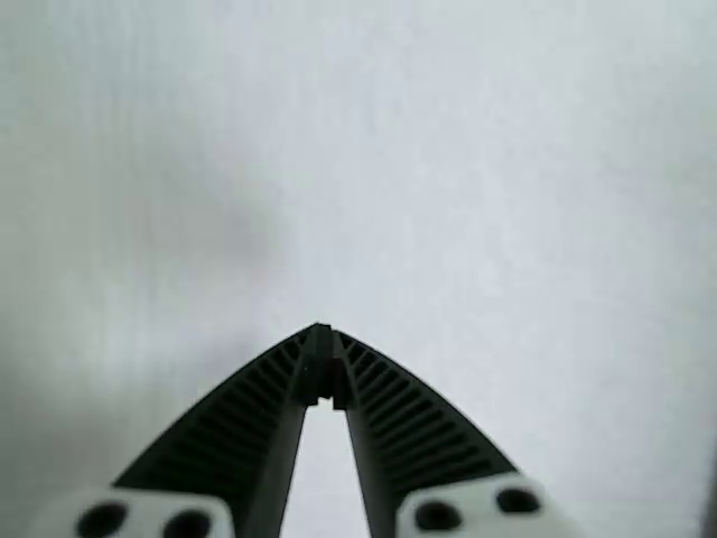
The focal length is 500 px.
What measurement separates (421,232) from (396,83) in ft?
0.154

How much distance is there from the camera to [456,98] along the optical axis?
157 mm

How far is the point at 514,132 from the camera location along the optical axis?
159mm

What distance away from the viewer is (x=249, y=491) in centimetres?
8.1

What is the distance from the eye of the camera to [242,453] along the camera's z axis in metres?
0.088

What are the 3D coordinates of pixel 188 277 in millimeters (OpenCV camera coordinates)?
(-56, 3, 168)

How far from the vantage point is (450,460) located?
0.289 feet

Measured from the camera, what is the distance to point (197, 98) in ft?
0.515

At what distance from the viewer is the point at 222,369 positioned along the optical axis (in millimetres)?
174

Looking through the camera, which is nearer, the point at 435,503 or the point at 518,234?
the point at 435,503

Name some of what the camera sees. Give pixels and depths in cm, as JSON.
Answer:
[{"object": "bare white table", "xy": [448, 169], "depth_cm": 16.1}]

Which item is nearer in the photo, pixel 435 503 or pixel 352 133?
pixel 435 503

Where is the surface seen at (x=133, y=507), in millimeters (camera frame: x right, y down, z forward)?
(-32, 34, 72)

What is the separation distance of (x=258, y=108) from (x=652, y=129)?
0.123m

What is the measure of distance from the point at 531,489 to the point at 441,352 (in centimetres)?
9.4

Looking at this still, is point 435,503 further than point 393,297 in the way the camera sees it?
No

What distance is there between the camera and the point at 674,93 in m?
0.157

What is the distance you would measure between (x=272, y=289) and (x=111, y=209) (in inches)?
2.26
